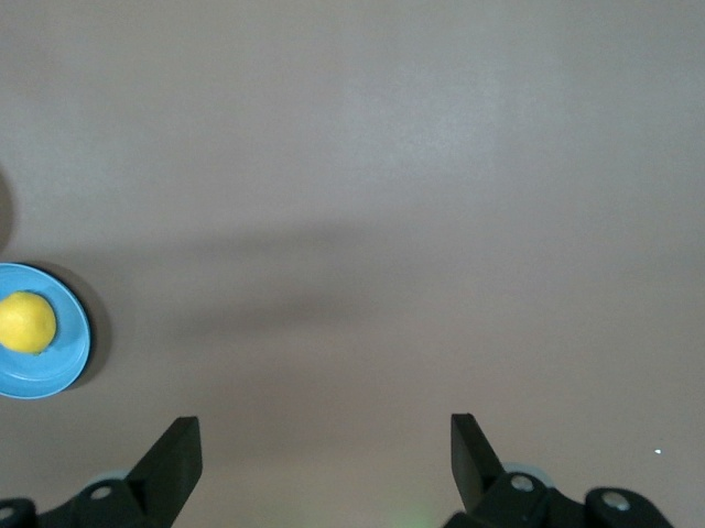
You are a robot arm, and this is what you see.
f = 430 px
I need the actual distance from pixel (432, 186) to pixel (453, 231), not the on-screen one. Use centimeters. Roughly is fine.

7

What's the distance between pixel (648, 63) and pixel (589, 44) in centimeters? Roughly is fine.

8

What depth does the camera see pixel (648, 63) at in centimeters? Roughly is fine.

52

